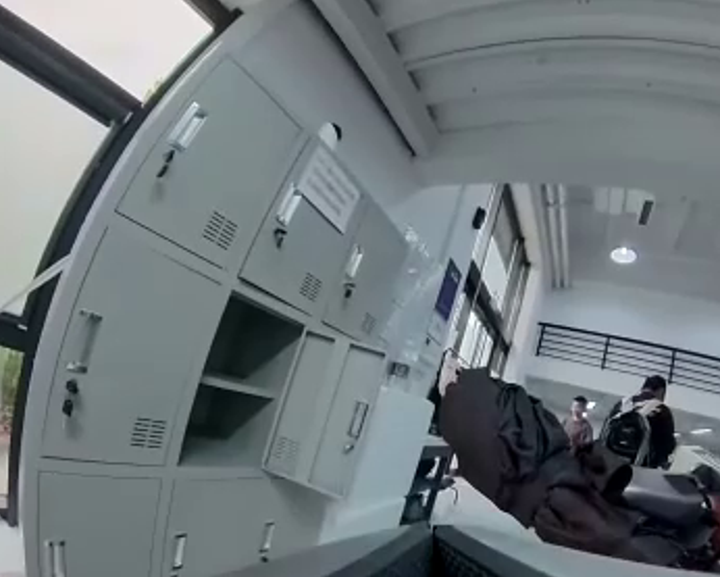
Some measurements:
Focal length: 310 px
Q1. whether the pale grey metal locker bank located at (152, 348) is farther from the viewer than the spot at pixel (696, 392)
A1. no

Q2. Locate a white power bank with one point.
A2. no white power bank in this image

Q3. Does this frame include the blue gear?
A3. no

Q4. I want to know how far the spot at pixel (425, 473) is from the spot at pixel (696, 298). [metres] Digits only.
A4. 6.8

